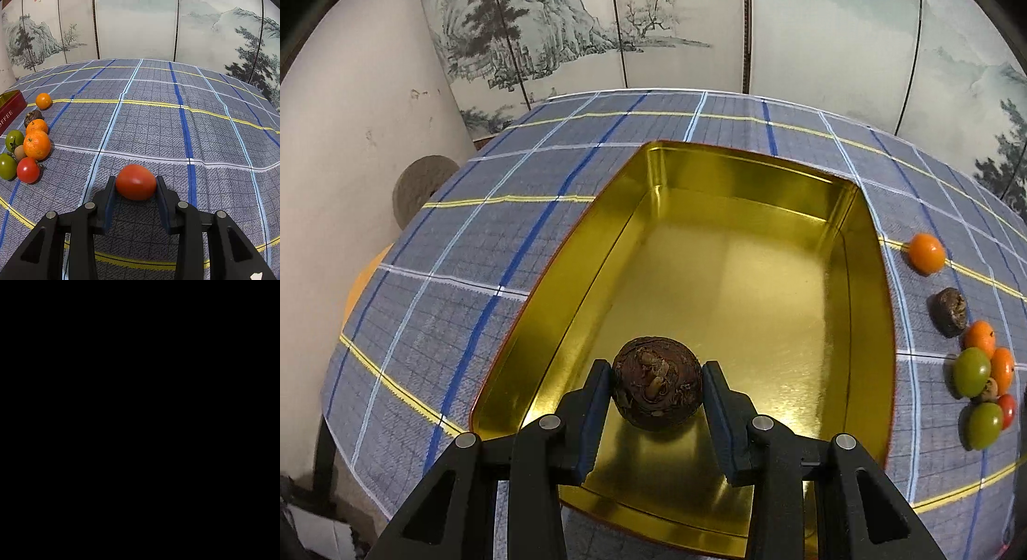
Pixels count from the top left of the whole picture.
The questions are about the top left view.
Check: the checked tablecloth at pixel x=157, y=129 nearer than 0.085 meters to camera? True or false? false
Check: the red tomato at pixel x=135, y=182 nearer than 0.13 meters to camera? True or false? true
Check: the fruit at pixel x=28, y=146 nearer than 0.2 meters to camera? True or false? true
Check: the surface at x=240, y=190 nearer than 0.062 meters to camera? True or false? false
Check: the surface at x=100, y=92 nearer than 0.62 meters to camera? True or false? true
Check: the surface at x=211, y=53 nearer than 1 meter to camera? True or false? true
